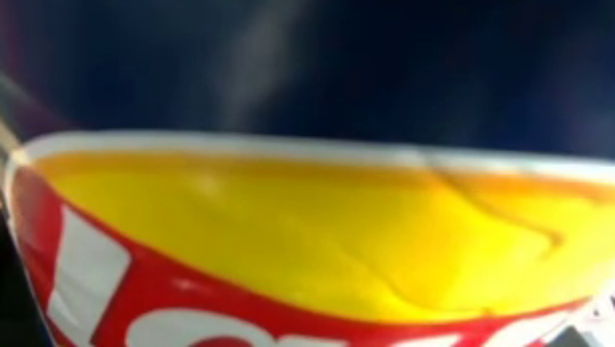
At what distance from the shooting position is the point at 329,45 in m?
0.040

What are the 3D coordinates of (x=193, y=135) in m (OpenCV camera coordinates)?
(-0.008, -0.003, 0.044)

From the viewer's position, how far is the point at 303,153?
44mm

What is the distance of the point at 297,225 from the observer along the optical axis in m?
0.049

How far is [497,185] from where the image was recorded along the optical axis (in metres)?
0.047

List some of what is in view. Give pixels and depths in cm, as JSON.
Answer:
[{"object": "dark blue chips pack", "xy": [347, 21], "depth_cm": 3.9}]

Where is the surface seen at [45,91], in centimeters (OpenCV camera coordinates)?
(-1.8, -0.6, 4.4)

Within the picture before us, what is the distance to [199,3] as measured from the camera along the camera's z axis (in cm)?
3.8

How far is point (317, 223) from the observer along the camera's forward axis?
1.90 inches

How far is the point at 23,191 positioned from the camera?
0.053m

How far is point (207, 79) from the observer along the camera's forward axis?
0.041 meters
